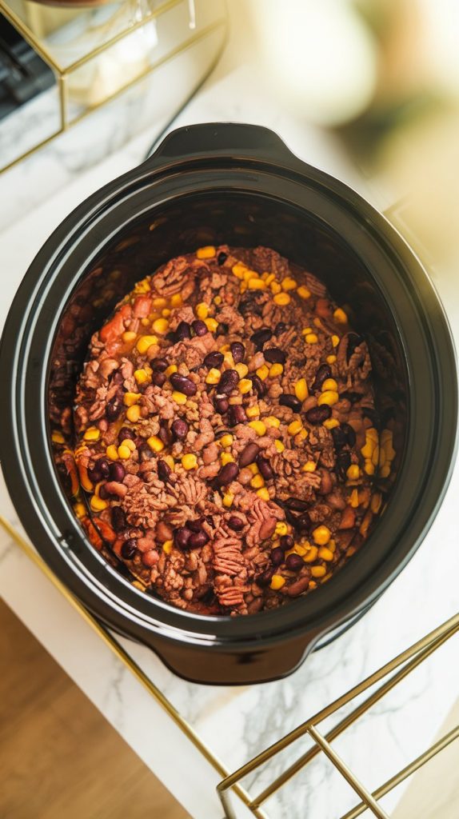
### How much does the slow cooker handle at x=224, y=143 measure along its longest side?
95 mm.

